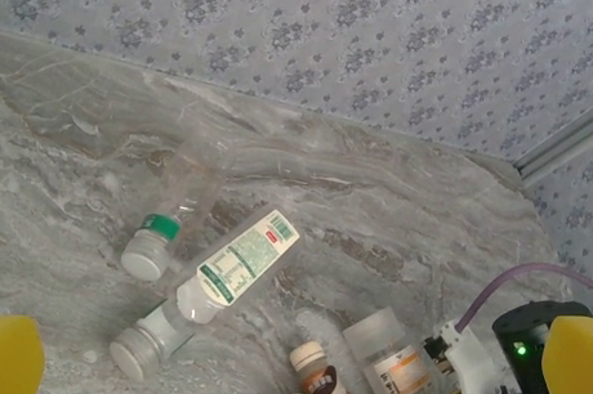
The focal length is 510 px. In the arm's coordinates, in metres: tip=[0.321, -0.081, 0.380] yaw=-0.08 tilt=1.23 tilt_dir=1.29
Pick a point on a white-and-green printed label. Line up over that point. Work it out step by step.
White-and-green printed label: at (233, 267)
Going straight down, the gripper lands: below the picture
Offset right in the picture ≈ 0.105 m
Offset up in the picture ≈ 0.191 m
Picture right, in the arm's axes = (cos(yaw), sin(yaw)) = (cos(-0.08), sin(-0.08)) = (0.997, -0.080)
Picture up, in the arm's axes = (-sin(yaw), cos(yaw)) = (0.080, 0.997)
Move = offset right × picture right + offset up × picture up = 0.105 × (0.997, -0.080) + 0.191 × (0.080, 0.997) = (0.120, 0.182) m
Target = tip + move = (0.321, -0.081) + (0.120, 0.182) = (0.441, 0.101) m
Length of the move = √(0.120² + 0.182²) = 0.218 m
Lined up to begin with (within 0.02 m)? 0.218 ≥ 0.02, so no
